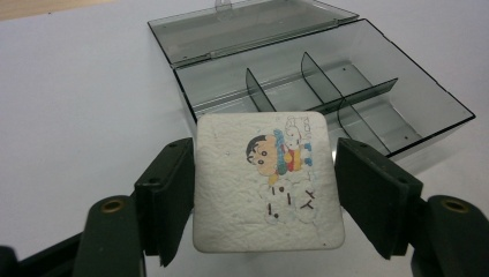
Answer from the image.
Q1. Should the box at (269, 54) go down or up in the frame in order to reach the cartoon tile at (266, 203)?
A1. down

Q2. Does the cartoon tile at (266, 203) exceed the width that fits between gripper fingers opened to 32 millimetres? (yes/no)
A2. yes

Q3. With respect to the camera, is the box at (269, 54) moved farther or closer when it's brought to the cartoon tile at (266, 203)?
A3. closer

